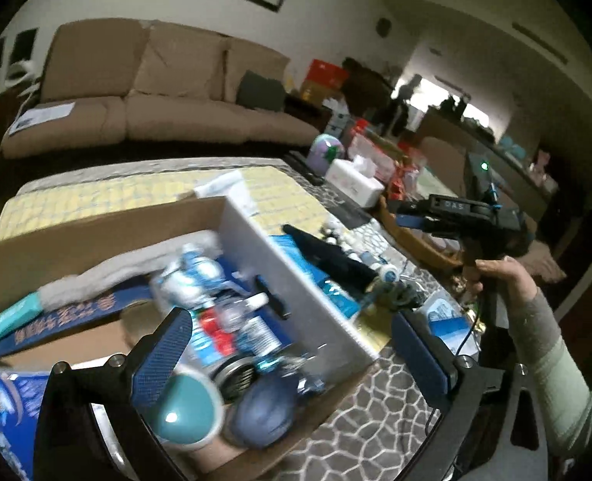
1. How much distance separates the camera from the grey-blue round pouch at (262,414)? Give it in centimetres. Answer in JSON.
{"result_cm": 14}
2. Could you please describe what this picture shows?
The picture shows a living room in which an open cardboard box of assorted items rests before a cluttered surface and a brown sofa, while a person's hand holds a black device at the right.
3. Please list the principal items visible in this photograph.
Sofa, open cardboard box, assorted household items, patterned table covering, gripper jaws, a person's hand
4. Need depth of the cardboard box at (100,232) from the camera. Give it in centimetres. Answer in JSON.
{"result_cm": 18}
